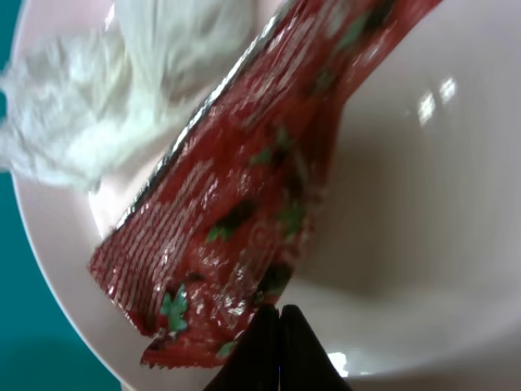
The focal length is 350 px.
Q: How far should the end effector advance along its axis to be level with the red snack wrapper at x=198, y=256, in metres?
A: 0.008 m
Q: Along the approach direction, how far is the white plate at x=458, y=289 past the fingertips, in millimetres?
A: 9 mm
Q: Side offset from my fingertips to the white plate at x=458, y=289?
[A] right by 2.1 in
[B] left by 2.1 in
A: [A] right by 2.1 in
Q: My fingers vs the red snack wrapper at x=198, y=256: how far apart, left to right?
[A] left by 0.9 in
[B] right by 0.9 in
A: [A] left by 0.9 in
